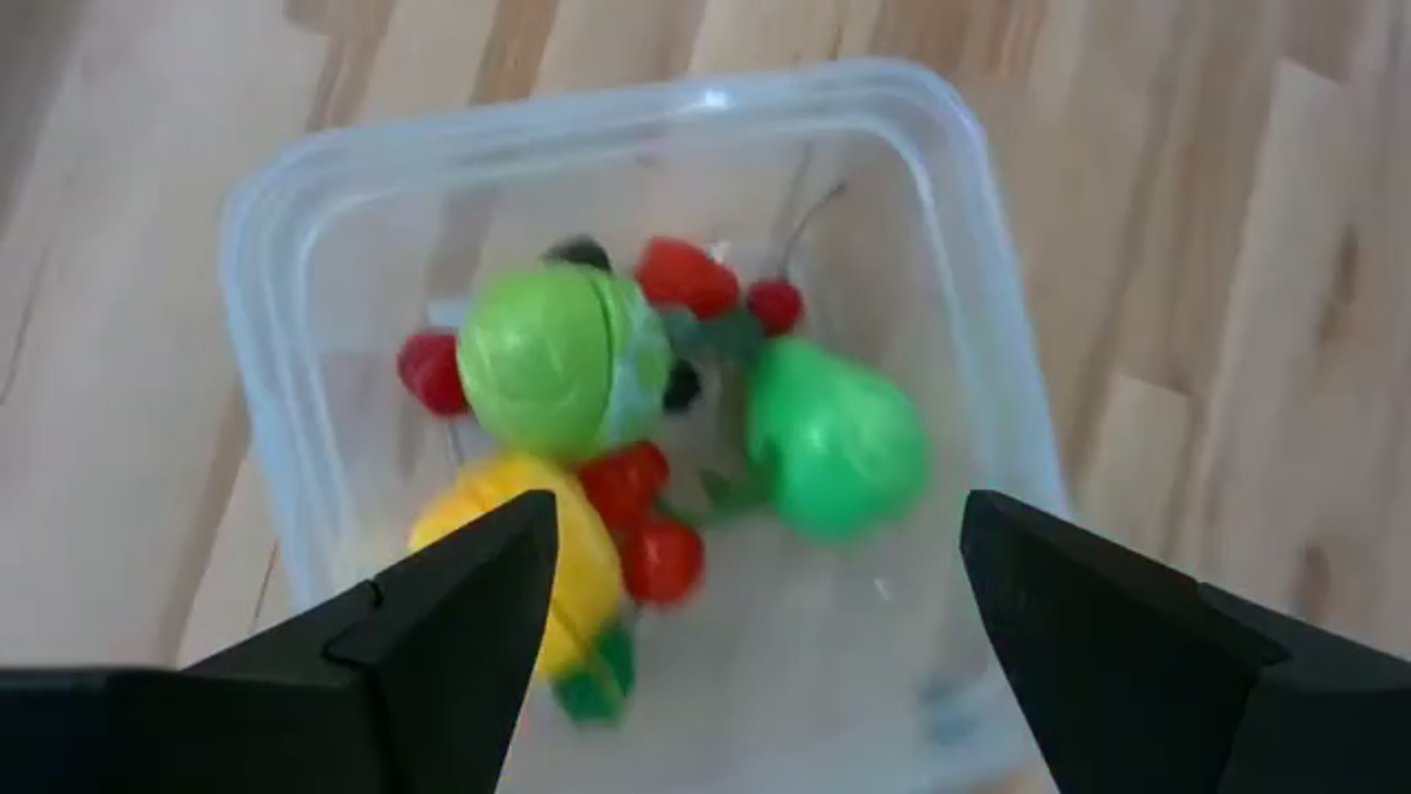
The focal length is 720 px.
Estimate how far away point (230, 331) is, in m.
0.195
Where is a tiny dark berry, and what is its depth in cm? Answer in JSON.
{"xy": [684, 387], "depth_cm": 20.4}
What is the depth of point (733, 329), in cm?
20.1
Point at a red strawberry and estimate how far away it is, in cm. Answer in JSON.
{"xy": [684, 279], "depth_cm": 19.6}
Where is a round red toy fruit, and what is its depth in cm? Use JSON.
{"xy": [664, 550], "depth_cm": 19.0}
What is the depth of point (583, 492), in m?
0.176
